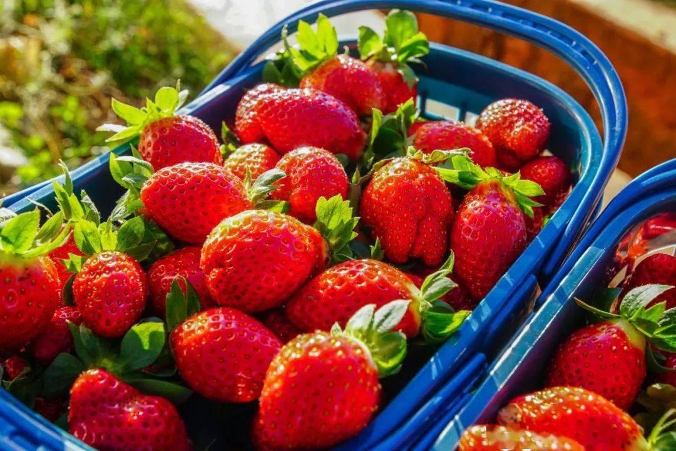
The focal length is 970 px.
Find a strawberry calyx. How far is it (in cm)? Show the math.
Position in the image: (479, 176)
Edges: (434, 168), (541, 204)
Size in pixels = sqrt((541 - 434)^2 + (204 - 168)^2) = 113 px
True size ≈ 3.6 cm
Distance = focal length * true size / size in pixels = 970 * 3.6 / 113 = 30.9 cm
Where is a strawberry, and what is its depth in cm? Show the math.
Position in the image: (379, 292)
Edges: (291, 296), (468, 312)
Size in pixels = sqrt((468 - 291)^2 + (312 - 296)^2) = 178 px
True size ≈ 5.0 cm
Distance = focal length * true size / size in pixels = 970 * 5.0 / 178 = 27.2 cm
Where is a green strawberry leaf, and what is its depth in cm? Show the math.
Position in the image: (142, 345)
Edges: (121, 371), (161, 321)
Size in pixels = sqrt((161 - 121)^2 + (371 - 321)^2) = 64 px
True size ≈ 1.7 cm
Distance = focal length * true size / size in pixels = 970 * 1.7 / 64 = 25.8 cm
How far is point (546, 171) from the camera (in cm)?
35.0
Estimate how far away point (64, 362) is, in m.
0.27
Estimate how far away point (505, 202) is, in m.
0.31
